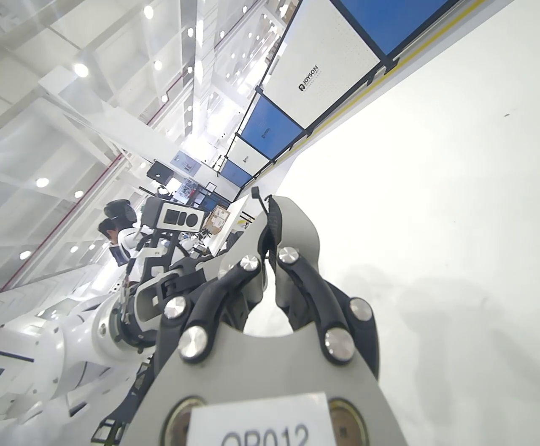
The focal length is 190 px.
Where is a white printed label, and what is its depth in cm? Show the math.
Position in the image: (298, 420)
Edge pixels: (190, 419), (330, 419)
Apparent span = 330 − 190 = 140 px
Real span ≈ 3.3 cm
Depth = focal length × real span / apparent span = 190 × 3.3 / 140 = 4.5 cm
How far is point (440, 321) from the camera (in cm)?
13.9
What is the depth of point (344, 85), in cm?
224.6
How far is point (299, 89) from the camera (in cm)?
250.0
